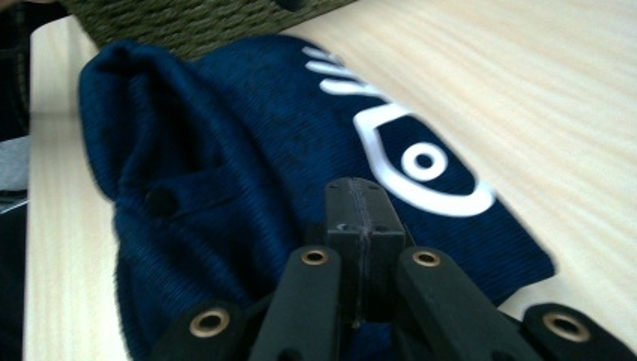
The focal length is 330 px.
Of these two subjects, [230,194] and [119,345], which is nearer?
[230,194]

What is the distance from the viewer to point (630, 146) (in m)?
0.200

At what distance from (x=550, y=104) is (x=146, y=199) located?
0.851 ft

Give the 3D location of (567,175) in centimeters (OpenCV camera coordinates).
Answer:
(14.9, -0.3, 19.4)

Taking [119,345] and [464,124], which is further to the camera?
[464,124]

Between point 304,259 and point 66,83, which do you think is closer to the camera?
point 304,259

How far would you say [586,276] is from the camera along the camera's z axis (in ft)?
0.523

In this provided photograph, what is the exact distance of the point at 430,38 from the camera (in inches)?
11.63

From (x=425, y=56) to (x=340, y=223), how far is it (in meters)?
0.249

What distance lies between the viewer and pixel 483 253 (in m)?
0.125

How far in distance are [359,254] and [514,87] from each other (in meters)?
0.234

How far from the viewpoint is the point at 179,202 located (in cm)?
13.0

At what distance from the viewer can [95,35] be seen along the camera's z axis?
10.46 inches

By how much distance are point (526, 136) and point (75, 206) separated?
0.317 m

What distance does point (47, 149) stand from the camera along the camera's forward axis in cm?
27.8

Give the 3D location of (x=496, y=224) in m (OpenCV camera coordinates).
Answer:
(0.073, 0.018, 0.132)

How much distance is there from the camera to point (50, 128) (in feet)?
0.974

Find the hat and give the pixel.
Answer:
(248, 136)
